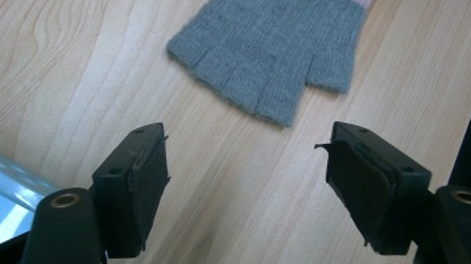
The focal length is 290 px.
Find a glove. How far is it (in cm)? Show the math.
Pixel: (267, 41)
Endpoints: (174, 58), (354, 58)
Apparent size = 354 - 174 = 180 px
Actual size: about 12.5 cm
Distance = focal length * actual size / apparent size = 290 * 12.5 / 180 = 20.1 cm
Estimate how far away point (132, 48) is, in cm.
18.4
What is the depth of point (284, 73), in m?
0.192
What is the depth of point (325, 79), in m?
0.195
